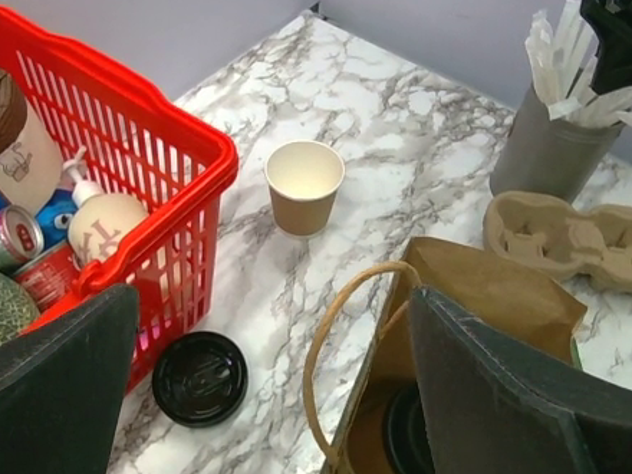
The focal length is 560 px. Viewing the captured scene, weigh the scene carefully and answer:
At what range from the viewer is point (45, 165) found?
0.52 m

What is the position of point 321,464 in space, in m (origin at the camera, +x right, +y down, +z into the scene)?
(0.004, 0.210, 0.522)

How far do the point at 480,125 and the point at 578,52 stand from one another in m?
0.22

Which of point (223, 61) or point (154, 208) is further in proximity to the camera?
point (223, 61)

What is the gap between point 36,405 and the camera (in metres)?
0.09

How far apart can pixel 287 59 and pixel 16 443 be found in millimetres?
846

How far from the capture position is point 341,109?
81.1 cm

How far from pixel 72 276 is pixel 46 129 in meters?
0.15

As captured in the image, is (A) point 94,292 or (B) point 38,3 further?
(B) point 38,3

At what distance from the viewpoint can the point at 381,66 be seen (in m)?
0.88

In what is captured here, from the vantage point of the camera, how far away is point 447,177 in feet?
2.45

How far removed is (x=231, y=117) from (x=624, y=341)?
560mm

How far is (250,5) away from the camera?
83.7cm

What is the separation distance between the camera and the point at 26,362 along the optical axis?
0.298 feet

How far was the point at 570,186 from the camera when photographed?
667 millimetres

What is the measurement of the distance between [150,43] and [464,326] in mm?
700

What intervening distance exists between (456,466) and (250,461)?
449 mm

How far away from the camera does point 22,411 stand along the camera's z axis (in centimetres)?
8.6

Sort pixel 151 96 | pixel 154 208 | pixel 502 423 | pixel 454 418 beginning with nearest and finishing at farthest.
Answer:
pixel 502 423
pixel 454 418
pixel 151 96
pixel 154 208

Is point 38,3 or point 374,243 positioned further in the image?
point 374,243

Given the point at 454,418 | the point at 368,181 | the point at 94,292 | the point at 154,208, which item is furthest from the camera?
the point at 368,181

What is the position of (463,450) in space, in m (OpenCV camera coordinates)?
(0.027, 0.040, 0.106)

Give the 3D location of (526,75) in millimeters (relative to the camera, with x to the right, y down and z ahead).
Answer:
(311, -239, 837)
